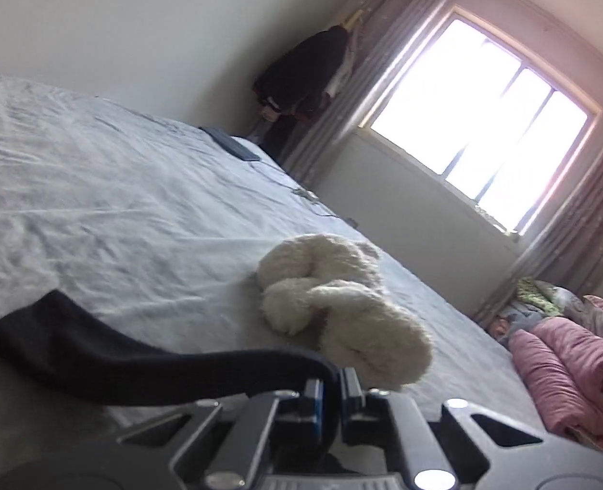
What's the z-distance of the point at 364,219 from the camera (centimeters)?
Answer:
It's roughly 246.7 centimeters from the lens.
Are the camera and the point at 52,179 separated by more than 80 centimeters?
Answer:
no
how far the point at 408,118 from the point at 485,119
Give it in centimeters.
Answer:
Best guess: 58.1 centimeters.
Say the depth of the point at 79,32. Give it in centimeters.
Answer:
111.6 centimeters.
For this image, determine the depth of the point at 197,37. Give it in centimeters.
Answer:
165.4 centimeters from the camera.
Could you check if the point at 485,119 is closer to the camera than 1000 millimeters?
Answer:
no
